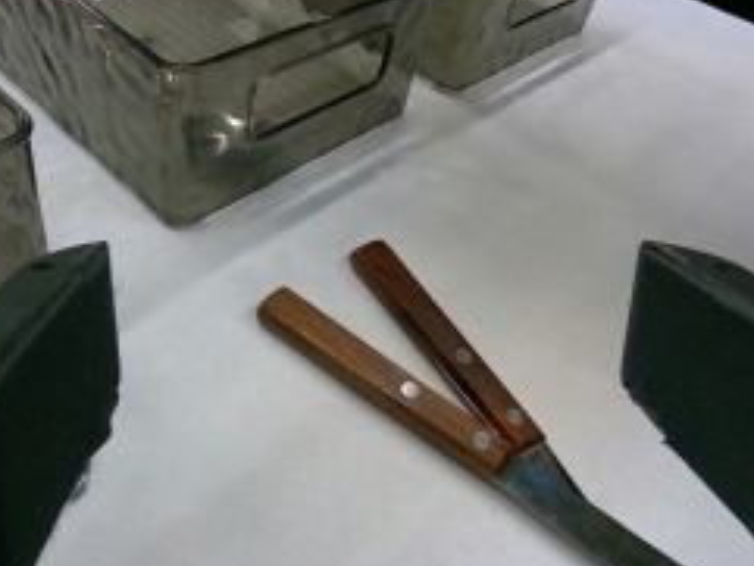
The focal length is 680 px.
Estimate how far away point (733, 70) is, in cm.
44.8
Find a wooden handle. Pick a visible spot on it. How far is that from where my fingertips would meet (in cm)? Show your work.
Where the fingertips would meet: pixel (376, 277), depth ≈ 11.4 cm
Wooden handle: pixel (292, 317), depth ≈ 24.1 cm
Forward = object depth - fingertip depth = 24.1 - 11.4 = 12.7 cm
Right of the fingertips ≈ -1.9 cm
Down from the fingertips ≈ 2.3 cm
Distance = sqrt(forward^2 + right^2 + down^2) = sqrt(12.7^2 + (-1.9)^2 + 2.3^2) = 13.0 cm
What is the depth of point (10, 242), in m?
0.210
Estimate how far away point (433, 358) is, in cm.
24.2
